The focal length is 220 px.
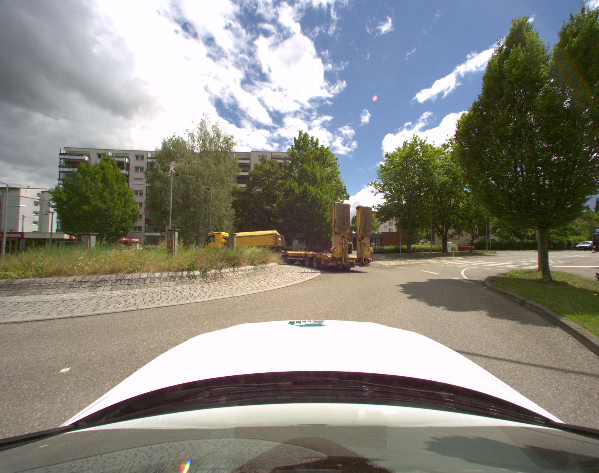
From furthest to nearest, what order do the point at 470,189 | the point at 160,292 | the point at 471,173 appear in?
the point at 470,189, the point at 471,173, the point at 160,292

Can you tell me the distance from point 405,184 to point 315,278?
25.8m

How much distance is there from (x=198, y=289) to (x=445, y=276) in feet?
34.3

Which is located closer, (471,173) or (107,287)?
(107,287)

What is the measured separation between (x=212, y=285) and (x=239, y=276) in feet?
5.11

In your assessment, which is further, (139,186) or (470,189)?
(139,186)

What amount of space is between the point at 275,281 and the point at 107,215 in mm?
21376

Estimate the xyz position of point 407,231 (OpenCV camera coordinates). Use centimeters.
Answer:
(1400, -43, 3005)

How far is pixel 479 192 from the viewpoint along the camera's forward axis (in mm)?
9404

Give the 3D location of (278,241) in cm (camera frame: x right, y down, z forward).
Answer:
(-229, 53, 2026)

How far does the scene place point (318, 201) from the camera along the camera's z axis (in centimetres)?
2315

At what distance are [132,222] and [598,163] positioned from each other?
31.4m

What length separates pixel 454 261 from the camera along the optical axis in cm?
2053

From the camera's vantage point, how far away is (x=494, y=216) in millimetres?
9217

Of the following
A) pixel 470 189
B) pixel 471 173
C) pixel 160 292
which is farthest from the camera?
pixel 470 189

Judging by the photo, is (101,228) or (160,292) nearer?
(160,292)

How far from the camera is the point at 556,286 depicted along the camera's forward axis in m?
6.95

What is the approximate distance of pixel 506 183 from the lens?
786 cm

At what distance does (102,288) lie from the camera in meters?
6.05

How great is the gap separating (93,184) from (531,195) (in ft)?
96.2

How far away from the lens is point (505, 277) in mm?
9268

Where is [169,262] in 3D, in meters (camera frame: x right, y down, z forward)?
(-4.45, 0.89, 7.43)

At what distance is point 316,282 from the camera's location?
8.15m
